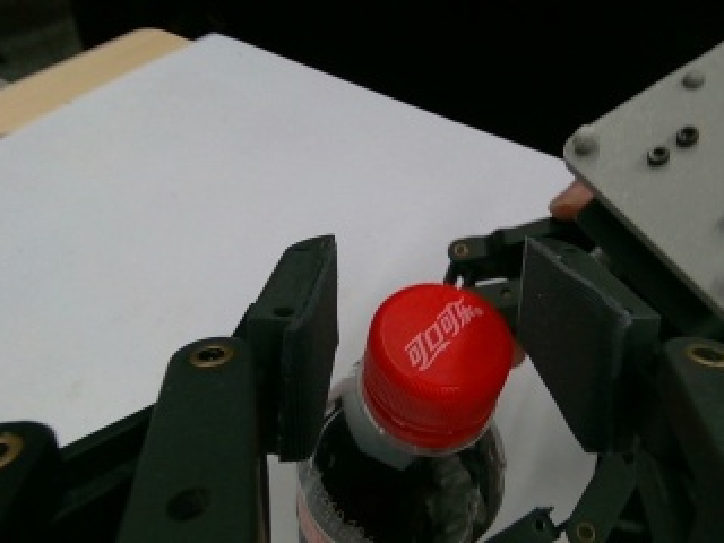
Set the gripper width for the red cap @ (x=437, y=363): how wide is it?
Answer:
3.1 centimetres
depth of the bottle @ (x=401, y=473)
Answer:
12.7 centimetres
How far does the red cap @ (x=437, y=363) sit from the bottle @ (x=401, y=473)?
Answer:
3.9 centimetres
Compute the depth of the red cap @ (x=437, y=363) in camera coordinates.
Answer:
10.7 centimetres
